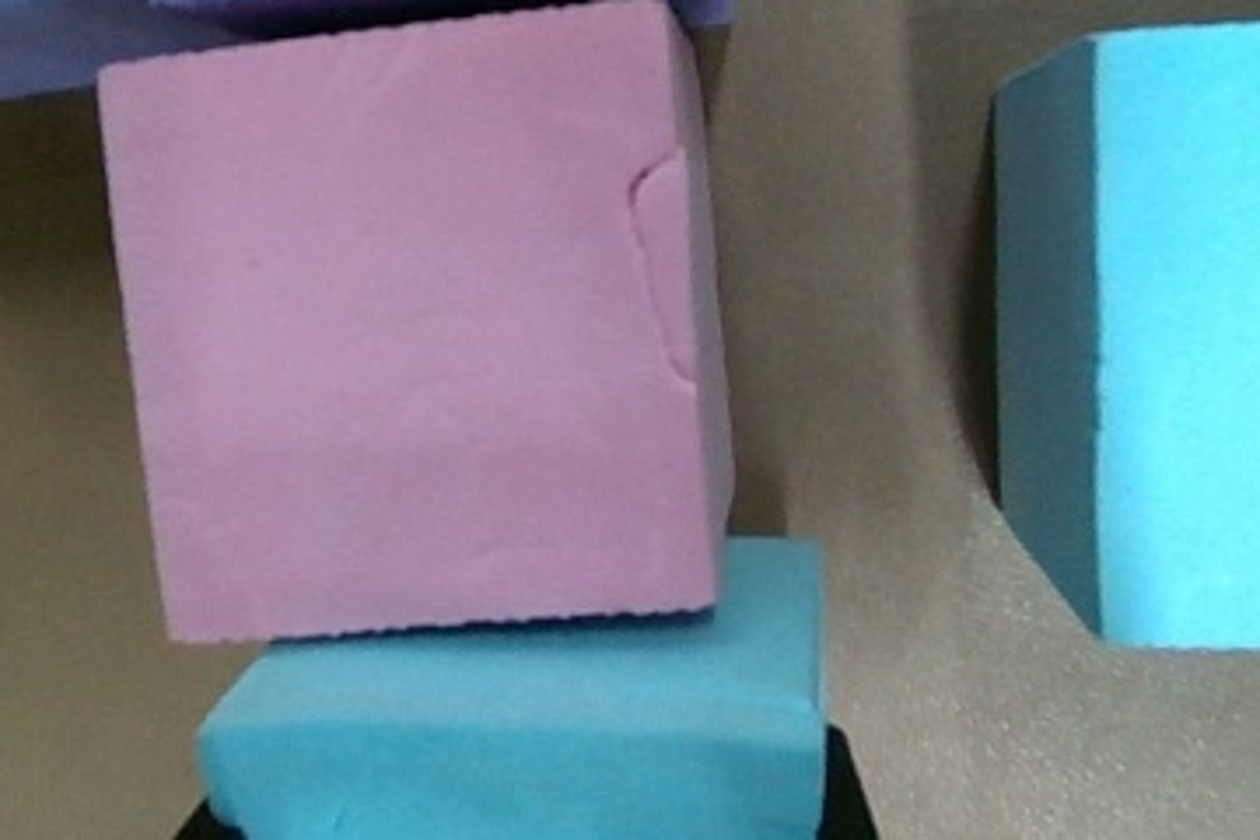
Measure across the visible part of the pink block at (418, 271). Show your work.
Actual span ≈ 6.1 cm
Endpoints: (393, 28), (455, 620)
Span in the image = √((455 - 393)² + (620 - 28)²) = 595 px
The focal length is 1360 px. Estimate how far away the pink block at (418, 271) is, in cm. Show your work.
Distance = focal length · actual span / span in the image = 1360 · 6.1 / 595 = 13.9 cm
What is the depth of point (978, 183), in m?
0.191
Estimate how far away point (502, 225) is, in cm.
13.8
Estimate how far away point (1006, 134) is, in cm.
18.2
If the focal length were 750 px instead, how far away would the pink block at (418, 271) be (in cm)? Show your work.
Distance = focal length · actual span / span in the image = 750 · 6.1 / 595 = 7.7 cm
